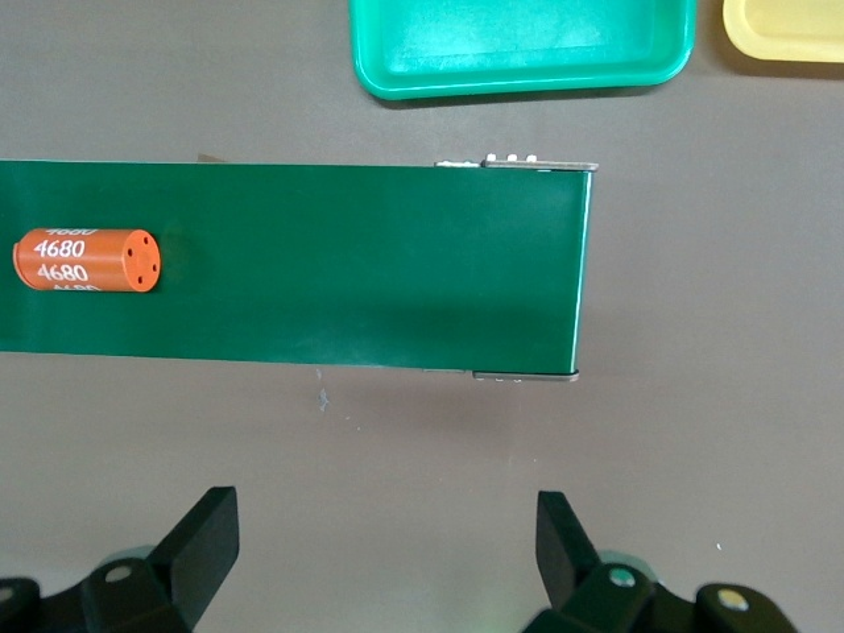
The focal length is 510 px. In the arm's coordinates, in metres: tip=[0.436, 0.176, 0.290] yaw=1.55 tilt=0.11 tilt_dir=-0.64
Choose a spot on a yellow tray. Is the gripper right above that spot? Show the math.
Yellow tray: pixel (769, 29)
Going straight down, the gripper lands at: (426, 338)
Offset right in the image ≈ 0.259 m
Offset up in the image ≈ 0.226 m
Image right, in the arm's axes = (cos(yaw), sin(yaw)) = (cos(1.55), sin(1.55)) = (0.021, 1.000)
Image up, in the arm's axes = (-sin(yaw), cos(yaw)) = (-1.000, 0.021)
Move = offset right × image right + offset up × image up = 0.259 × (0.021, 1.000) + 0.226 × (-1.000, 0.021) = (-0.221, 0.264) m
Target = tip + move = (0.436, 0.176) + (-0.221, 0.264) = (0.215, 0.440) m
Length of the move = √((-0.221)² + 0.264²) = 0.344 m
Lined up (within 0.02 m)? 0.344 ≥ 0.02, so no
